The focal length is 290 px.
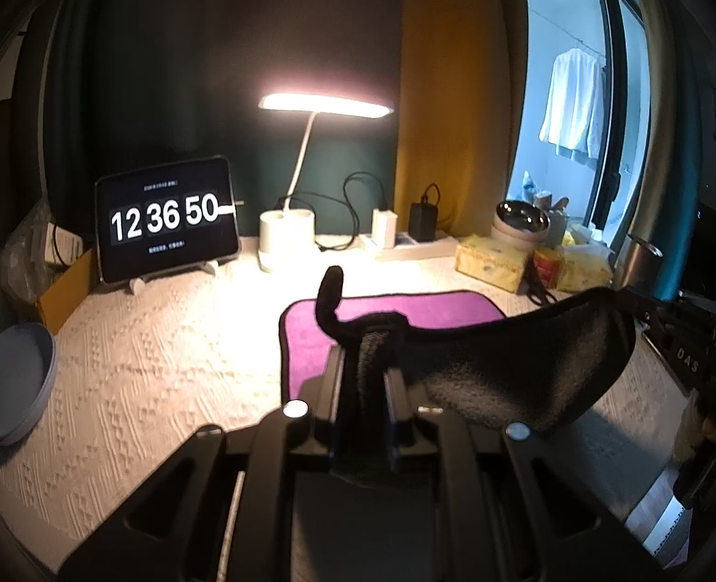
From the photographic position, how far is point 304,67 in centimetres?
35.1

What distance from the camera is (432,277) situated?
1.496 ft

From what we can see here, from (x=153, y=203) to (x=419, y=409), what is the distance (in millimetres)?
478

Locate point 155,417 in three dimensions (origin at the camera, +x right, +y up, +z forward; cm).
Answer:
(-18.4, -11.6, 19.1)

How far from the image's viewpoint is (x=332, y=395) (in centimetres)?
8.3

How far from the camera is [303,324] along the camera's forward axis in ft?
1.080

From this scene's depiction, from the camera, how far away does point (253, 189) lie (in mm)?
468

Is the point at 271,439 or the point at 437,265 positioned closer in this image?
the point at 271,439

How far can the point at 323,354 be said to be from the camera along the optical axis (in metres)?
0.289

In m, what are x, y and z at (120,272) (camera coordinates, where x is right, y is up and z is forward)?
(-0.371, 0.026, 0.329)

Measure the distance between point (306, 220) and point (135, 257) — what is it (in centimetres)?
29.4

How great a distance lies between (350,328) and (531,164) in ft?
8.645

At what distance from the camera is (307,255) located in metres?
0.466

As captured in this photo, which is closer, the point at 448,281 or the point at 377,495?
the point at 377,495

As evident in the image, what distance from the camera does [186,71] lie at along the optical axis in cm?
30.6

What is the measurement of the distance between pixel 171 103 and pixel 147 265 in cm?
28.4

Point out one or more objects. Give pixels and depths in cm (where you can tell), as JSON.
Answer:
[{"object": "towel", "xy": [409, 310]}, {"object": "white textured tablecloth", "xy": [153, 357], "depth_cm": 24.9}, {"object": "tablet clock", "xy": [167, 227], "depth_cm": 37.2}, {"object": "lit desk lamp", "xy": [288, 236], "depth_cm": 44.8}, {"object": "grey plate", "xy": [19, 380]}]

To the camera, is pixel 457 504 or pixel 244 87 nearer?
pixel 457 504
